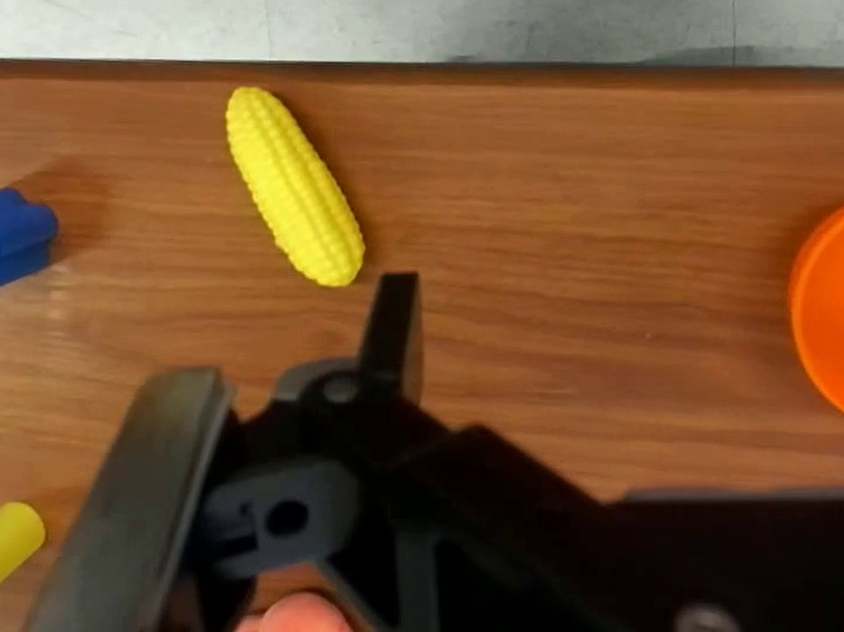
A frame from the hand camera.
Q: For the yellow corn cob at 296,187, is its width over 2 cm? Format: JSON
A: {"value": true}
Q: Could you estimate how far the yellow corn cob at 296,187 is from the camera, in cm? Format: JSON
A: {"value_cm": 35.0}
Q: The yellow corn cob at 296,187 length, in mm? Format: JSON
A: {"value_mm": 93}
